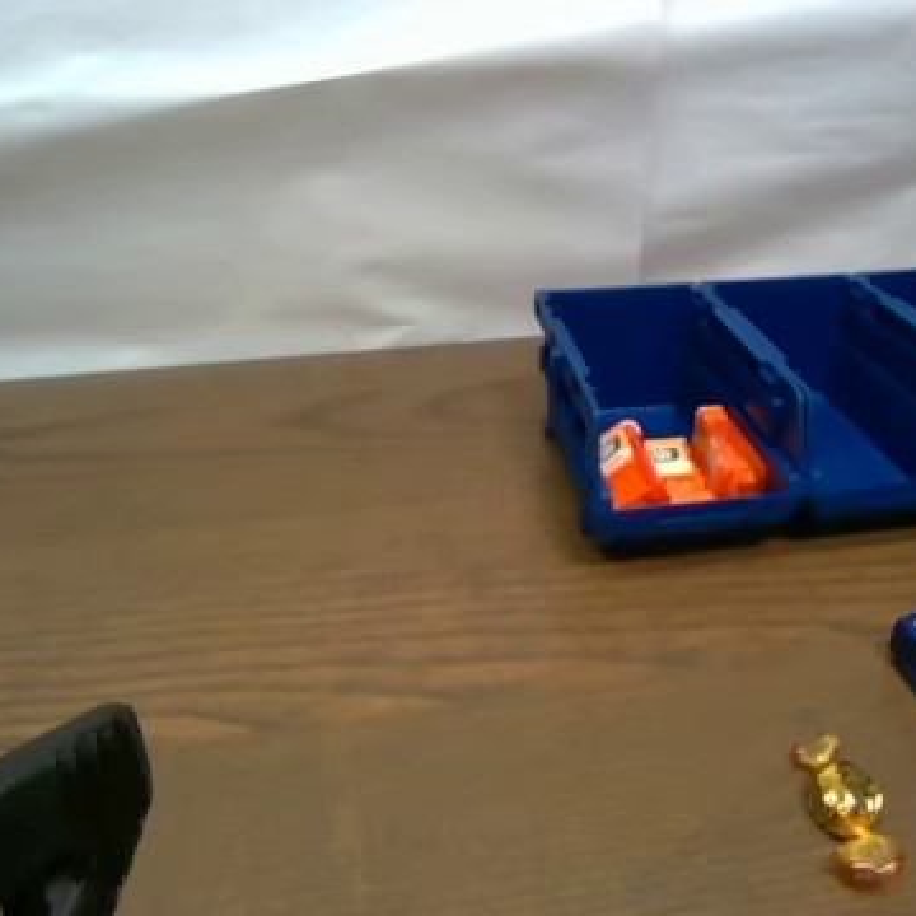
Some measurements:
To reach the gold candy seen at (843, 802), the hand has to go right.
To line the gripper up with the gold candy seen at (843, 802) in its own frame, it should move 4 inches right and 6 inches down.
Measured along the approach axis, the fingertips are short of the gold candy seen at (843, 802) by 5 inches.
